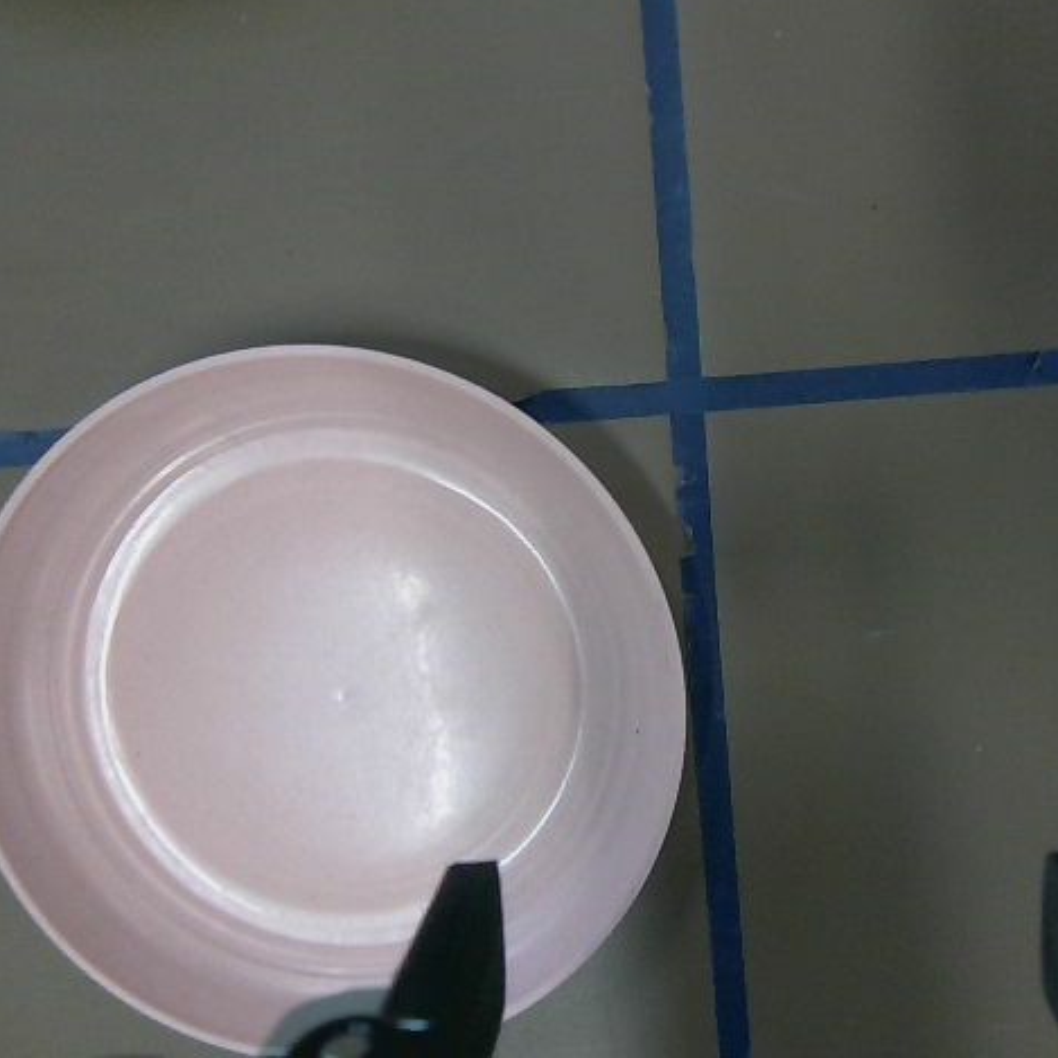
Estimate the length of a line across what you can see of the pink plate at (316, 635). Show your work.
Actual size ≈ 19.3 cm
Opposite edges: (270, 347), (360, 988)
Size in pixels = sqrt((360 - 270)^2 + (988 - 347)^2) = 647 px
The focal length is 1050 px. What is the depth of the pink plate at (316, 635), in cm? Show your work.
Depth = focal length * actual size / size in pixels = 1050 * 19.3 / 647 = 31.3 cm
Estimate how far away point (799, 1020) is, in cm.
32.2
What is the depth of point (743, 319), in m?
0.300
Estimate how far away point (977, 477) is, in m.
0.305
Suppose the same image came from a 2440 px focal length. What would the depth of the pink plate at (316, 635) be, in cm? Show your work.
Depth = focal length * actual size / size in pixels = 2440 * 19.3 / 647 = 72.8 cm
